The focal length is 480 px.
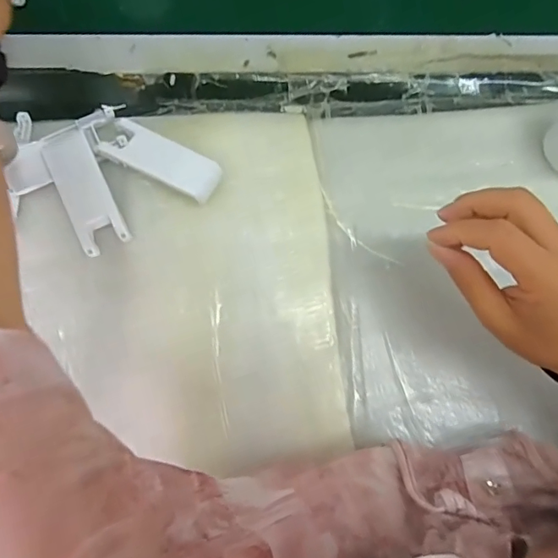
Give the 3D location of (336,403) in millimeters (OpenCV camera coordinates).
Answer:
(45, 97, 382)

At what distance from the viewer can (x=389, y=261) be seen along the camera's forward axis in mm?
408

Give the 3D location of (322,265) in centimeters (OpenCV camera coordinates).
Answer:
(3.7, -1.3, 39.9)

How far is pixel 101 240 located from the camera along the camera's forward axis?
393 millimetres

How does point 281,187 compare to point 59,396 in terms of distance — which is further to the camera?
point 281,187

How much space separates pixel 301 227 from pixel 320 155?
0.070 metres

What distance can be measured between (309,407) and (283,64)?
0.310 meters

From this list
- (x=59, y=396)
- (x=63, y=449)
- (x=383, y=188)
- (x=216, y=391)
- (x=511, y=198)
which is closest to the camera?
(x=63, y=449)

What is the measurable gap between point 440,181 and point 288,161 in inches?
5.46

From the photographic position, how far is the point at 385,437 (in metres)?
0.372

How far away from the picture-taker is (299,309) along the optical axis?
0.392m

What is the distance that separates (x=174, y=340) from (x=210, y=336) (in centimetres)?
2.8

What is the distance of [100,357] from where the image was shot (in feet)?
1.241

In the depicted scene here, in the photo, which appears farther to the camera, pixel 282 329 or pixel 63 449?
pixel 282 329

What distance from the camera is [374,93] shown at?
437mm

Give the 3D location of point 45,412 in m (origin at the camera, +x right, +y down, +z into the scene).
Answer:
(-0.104, 0.059, 0.218)

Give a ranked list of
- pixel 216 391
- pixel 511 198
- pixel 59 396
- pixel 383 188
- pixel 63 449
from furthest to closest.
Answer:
pixel 383 188 > pixel 216 391 > pixel 511 198 > pixel 59 396 > pixel 63 449

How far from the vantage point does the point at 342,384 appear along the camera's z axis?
385 mm

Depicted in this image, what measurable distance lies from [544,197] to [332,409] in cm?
26.7

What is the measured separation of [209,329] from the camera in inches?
15.19

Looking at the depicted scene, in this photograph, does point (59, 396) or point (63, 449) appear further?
point (59, 396)

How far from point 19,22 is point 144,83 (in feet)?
0.474

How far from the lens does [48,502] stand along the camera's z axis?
18.4cm
